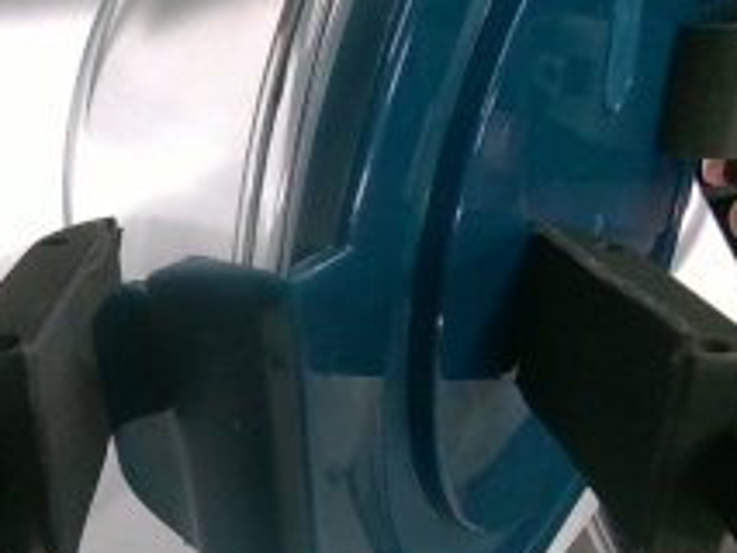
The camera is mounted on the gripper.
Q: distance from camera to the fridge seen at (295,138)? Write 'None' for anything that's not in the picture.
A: None
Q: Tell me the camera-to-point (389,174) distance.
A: about 8.7 cm
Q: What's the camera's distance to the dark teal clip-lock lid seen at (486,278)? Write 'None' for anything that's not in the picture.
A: about 10.5 cm
